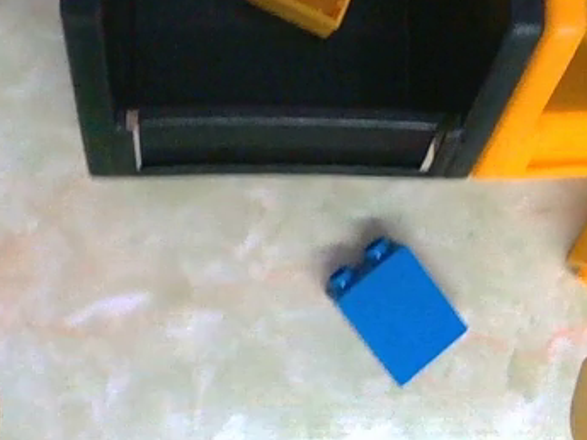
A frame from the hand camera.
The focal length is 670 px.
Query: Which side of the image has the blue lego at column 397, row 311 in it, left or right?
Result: Right.
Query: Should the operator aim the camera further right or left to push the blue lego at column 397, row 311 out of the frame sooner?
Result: Left.
